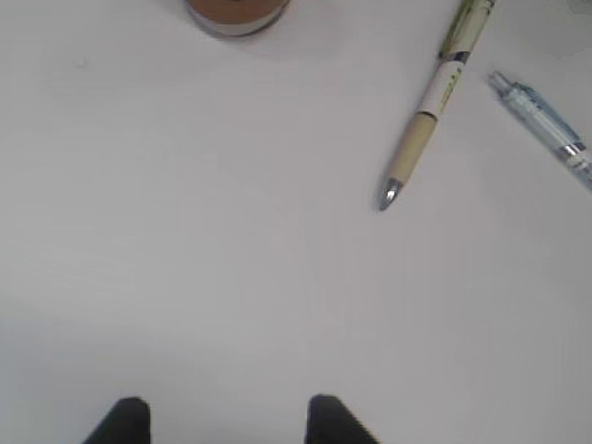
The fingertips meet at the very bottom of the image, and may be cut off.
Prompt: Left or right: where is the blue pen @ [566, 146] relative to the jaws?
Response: Right

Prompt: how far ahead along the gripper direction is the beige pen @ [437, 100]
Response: Around 0.241 m

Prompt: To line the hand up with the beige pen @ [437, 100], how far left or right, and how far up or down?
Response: Right: 0.110 m, then up: 0.039 m

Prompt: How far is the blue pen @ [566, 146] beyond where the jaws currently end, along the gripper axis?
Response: Around 0.246 m

